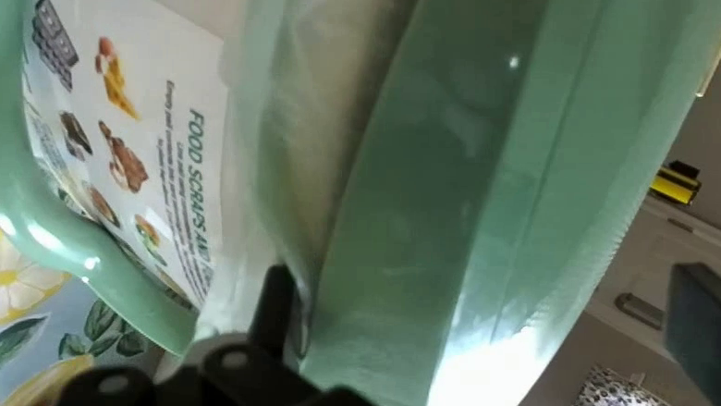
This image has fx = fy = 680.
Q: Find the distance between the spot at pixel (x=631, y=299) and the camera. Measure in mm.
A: 2388 mm.
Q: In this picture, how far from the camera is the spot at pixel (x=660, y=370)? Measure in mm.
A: 2071 mm.
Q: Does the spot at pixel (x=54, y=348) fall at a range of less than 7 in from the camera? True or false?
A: False.
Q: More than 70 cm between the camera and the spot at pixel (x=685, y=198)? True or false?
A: True.
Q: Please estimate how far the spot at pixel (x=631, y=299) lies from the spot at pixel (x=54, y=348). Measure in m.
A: 2.295 m.
